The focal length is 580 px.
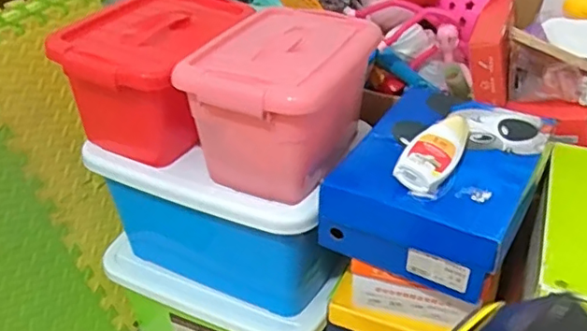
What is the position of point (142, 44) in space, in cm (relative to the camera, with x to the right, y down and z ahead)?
(-20.1, -16.1, 76.9)

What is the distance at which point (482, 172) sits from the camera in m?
0.682

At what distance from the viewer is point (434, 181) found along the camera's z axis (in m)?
0.639

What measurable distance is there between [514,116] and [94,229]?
74.1cm

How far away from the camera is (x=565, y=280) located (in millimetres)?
610

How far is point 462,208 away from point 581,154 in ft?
0.856

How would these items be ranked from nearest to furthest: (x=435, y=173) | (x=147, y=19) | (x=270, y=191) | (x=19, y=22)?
1. (x=435, y=173)
2. (x=270, y=191)
3. (x=147, y=19)
4. (x=19, y=22)

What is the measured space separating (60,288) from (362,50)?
0.662m

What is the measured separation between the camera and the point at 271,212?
2.416 ft

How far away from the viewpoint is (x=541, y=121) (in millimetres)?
768

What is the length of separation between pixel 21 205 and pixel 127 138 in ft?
0.850

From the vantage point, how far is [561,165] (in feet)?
2.520

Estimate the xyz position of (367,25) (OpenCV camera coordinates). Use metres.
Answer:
(0.102, -0.191, 0.788)

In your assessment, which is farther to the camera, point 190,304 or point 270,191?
point 190,304

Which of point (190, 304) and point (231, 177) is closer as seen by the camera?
point (231, 177)

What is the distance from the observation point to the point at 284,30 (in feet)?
2.556

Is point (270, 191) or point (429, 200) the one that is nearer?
point (429, 200)

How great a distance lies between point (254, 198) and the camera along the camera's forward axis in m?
0.743

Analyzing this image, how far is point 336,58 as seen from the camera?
0.689 metres

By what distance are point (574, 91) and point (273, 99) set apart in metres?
0.480

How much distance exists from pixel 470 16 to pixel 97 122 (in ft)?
2.049

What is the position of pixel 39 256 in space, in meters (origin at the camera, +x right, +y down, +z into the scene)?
(-0.427, 0.153, 0.977)

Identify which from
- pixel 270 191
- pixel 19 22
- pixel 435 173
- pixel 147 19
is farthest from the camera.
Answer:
pixel 19 22
